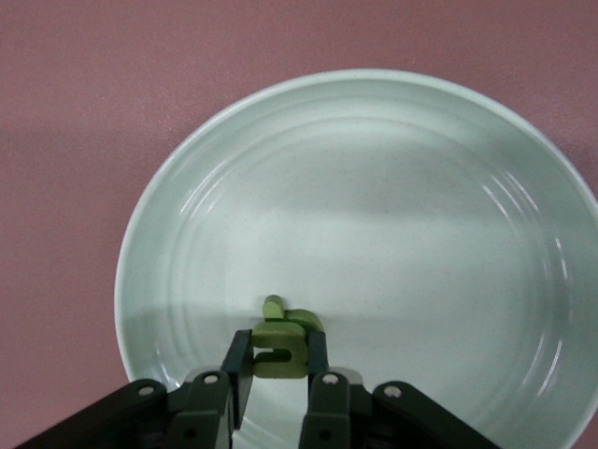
depth from camera for point (191, 264)
Report lengths in cm. Just the number.
Answer:
16.4
depth from camera for the green letter at (280, 347)
Report lengths in cm. Just the number.
Answer:
15.1
depth from camera for point (247, 343)
Report lengths in cm. Just the number.
Answer:
14.7
depth from camera for point (450, 316)
Report lengths in cm. Just the number.
Answer:
16.4
depth from camera for point (504, 343)
Report lengths in cm. Just the number.
Answer:
16.3
depth from camera for point (366, 181)
Report lengths in cm. Just the number.
Answer:
15.4
Point (151, 253) is less than 22 centimetres from camera, true?
Answer:
yes
Tell me how far into the scene point (507, 406) sits, measured from the camera. Report lengths in cm. Just the number.
Answer:
16.4
